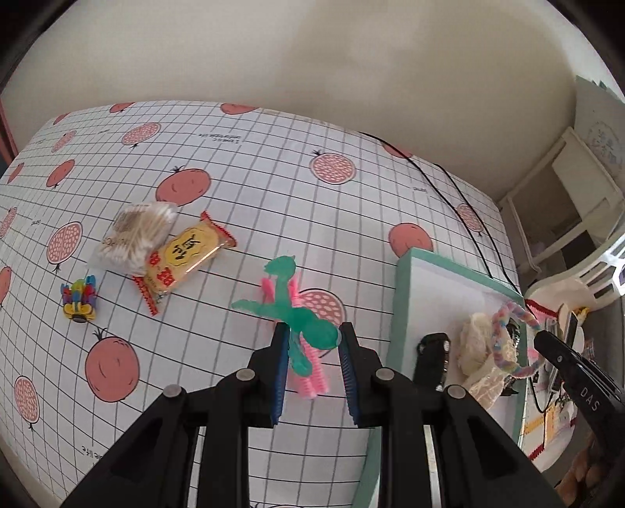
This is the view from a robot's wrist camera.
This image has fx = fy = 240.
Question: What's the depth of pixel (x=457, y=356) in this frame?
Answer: Approximately 22.5cm.

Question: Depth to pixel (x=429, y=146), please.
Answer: The depth is 42.2cm.

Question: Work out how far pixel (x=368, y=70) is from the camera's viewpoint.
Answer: It's roughly 31.1cm from the lens.

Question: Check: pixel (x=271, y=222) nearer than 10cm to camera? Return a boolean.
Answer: False

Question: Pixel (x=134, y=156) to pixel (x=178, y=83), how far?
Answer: My estimate is 25.5cm.

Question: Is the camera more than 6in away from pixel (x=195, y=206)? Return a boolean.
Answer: True

